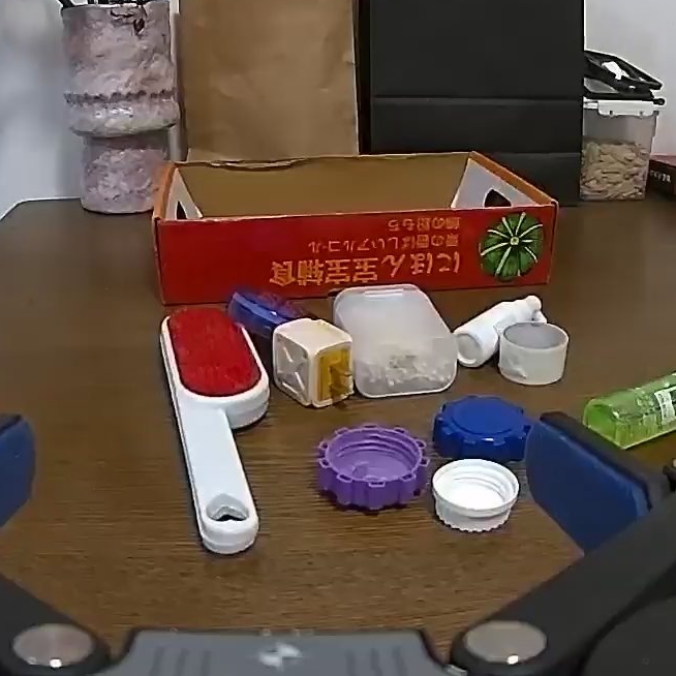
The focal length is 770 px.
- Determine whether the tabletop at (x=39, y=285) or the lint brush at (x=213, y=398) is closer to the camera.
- The lint brush.
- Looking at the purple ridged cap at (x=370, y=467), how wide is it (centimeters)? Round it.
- 6 centimeters.
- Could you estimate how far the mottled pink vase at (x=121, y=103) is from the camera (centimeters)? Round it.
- 84 centimeters.
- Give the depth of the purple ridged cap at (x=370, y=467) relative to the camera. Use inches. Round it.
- 14 inches.
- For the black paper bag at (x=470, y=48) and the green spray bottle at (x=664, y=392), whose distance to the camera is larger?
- The black paper bag.
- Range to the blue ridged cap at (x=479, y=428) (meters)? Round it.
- 0.40 meters.
